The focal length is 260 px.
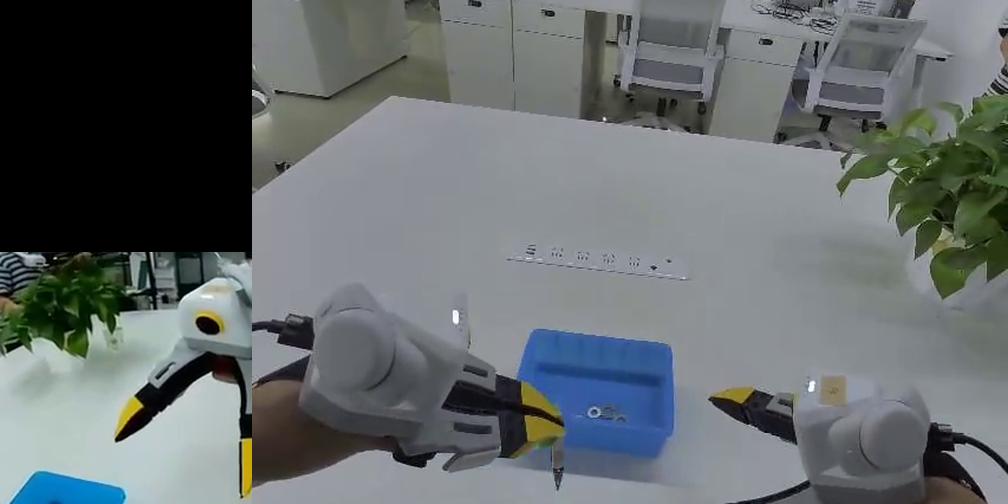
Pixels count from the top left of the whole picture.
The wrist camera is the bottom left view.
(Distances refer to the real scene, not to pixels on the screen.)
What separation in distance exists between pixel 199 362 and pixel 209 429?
0.199 m

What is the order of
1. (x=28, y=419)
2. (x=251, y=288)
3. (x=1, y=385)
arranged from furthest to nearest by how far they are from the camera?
(x=1, y=385) → (x=28, y=419) → (x=251, y=288)

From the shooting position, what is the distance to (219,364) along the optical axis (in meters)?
0.255

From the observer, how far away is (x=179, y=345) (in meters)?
0.275

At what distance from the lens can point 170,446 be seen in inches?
15.10

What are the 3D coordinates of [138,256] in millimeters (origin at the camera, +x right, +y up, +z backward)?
(93, 1028, -1973)

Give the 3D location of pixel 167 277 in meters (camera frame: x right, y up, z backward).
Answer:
(0.946, 2.406, -5.714)

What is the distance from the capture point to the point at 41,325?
0.637 m

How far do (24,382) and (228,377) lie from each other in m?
0.658

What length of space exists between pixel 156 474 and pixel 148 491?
0.033 m

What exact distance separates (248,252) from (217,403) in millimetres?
6039

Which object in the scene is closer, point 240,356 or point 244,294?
point 244,294

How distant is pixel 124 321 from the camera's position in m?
1.502

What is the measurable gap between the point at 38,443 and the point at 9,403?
0.805 ft

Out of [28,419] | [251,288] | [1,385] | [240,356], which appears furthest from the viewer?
[1,385]

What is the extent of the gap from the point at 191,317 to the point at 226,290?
40mm

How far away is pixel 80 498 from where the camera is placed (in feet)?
0.893

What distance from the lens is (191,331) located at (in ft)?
0.768

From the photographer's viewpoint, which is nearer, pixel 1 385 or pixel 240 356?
pixel 240 356

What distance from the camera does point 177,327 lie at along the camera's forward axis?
1190 millimetres

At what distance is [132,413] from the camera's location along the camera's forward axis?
0.835 feet

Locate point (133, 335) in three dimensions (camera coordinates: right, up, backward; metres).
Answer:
(0.034, 0.194, -1.138)

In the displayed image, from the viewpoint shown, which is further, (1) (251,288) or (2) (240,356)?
(2) (240,356)
